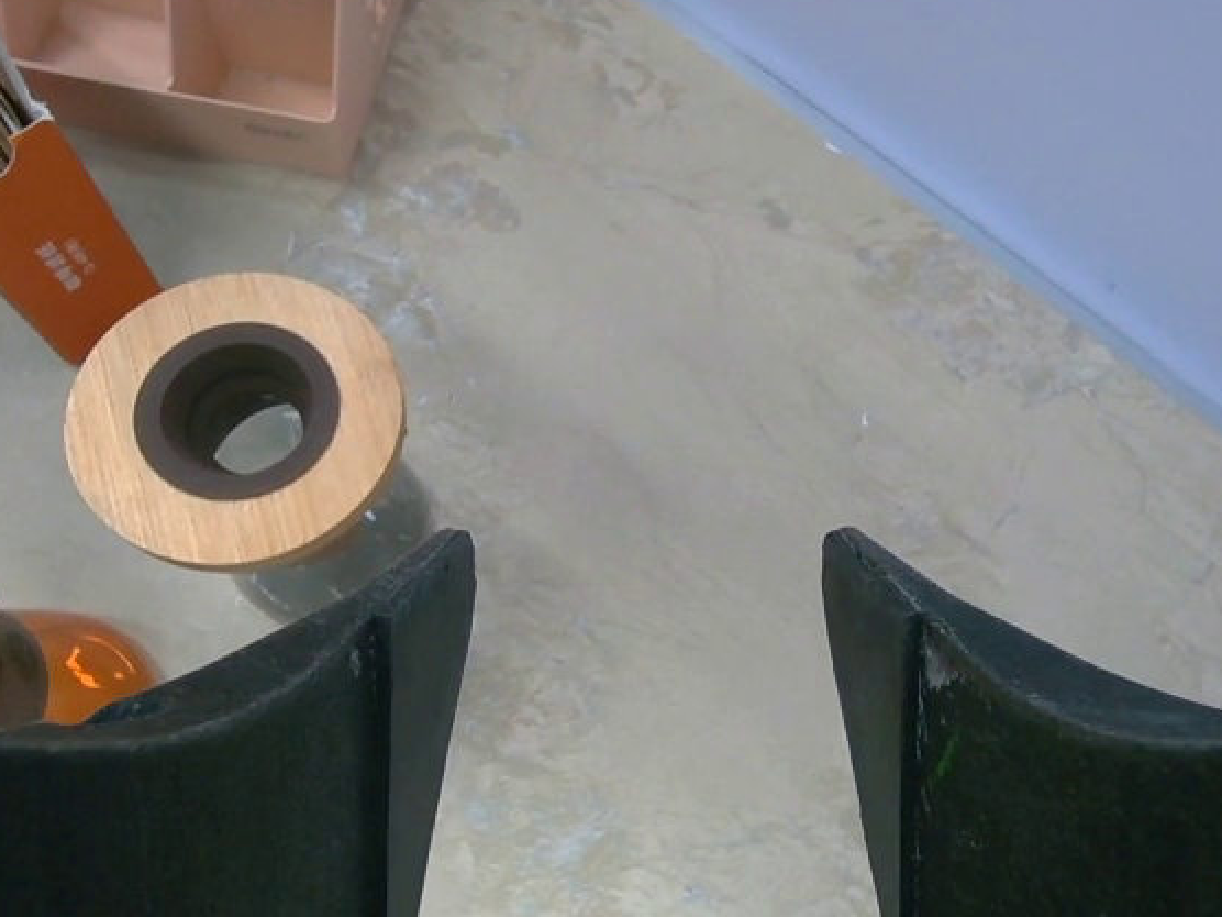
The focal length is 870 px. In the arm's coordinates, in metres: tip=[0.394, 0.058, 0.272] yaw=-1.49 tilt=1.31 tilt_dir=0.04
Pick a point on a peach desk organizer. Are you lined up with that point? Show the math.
Peach desk organizer: at (192, 34)
Where the gripper would land, going straight down: (568, 720)
Error right in the picture ≈ -0.209 m
Error up in the picture ≈ 0.329 m
Picture right, in the arm's axes = (cos(yaw), sin(yaw)) = (cos(-1.49), sin(-1.49)) = (0.081, -0.997)
Picture up, in the arm's axes = (-sin(yaw), cos(yaw)) = (0.997, 0.081)
Move = error right × picture right + error up × picture up = -0.209 × (0.081, -0.997) + 0.329 × (0.997, 0.081) = (0.311, 0.235) m
New position = tip + move = (0.394, 0.058) + (0.311, 0.235) = (0.705, 0.293) m
Distance to move = √(0.311² + 0.235²) = 0.390 m
Lined up (within 0.02 m)? 0.390 ≥ 0.02, so no
